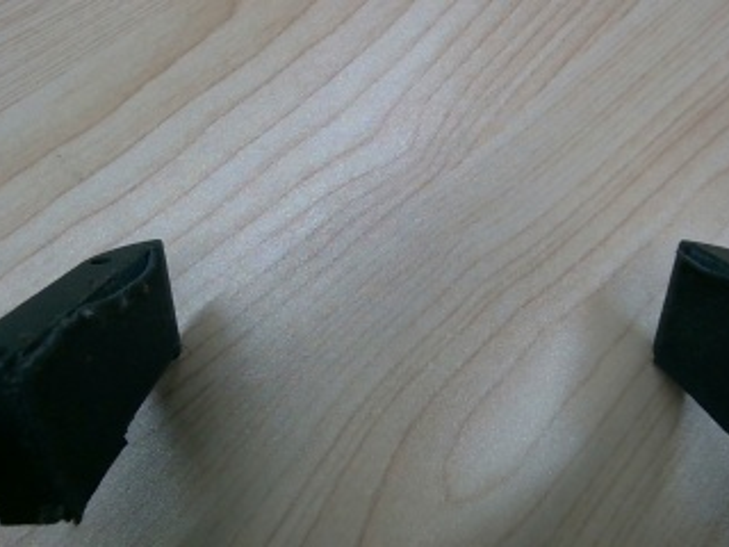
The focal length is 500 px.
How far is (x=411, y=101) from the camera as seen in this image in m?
0.12

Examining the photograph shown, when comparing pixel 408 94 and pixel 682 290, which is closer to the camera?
pixel 682 290

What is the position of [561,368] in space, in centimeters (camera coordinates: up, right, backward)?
(-1.8, 3.8, -9.3)

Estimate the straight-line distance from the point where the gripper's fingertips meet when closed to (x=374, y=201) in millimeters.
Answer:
13

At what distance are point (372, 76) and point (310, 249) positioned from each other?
4.9 cm

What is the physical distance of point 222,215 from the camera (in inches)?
4.23

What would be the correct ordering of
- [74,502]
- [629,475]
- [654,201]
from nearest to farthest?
[74,502] → [629,475] → [654,201]

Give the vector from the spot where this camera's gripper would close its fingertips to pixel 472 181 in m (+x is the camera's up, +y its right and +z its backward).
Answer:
(0.016, 0.016, -0.002)

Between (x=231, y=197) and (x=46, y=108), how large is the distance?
0.174ft

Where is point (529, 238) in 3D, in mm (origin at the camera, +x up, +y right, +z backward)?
(8, 35, -104)

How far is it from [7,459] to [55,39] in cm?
11.5

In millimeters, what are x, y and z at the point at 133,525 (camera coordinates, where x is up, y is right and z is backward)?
(-43, -40, -85)

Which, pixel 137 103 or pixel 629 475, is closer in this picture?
pixel 629 475

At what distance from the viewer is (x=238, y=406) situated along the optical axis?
92mm

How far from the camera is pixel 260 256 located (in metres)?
0.10

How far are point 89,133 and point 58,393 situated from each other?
0.08 meters

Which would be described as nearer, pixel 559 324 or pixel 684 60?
pixel 559 324

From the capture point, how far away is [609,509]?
8.3 centimetres

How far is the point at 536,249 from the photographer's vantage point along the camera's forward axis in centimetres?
10.3

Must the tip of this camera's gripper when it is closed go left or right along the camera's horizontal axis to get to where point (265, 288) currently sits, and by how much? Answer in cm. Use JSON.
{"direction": "left", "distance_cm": 2.8}

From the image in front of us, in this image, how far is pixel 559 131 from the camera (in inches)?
4.48

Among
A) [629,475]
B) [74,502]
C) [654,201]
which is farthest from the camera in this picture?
[654,201]

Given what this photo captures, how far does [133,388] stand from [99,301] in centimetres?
1.5

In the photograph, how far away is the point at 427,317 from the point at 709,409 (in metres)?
0.05

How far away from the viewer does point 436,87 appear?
0.12 m

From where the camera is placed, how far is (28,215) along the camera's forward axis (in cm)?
10.9

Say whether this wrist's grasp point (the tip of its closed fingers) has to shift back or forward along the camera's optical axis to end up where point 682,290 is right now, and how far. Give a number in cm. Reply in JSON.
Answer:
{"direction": "back", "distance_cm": 3.1}
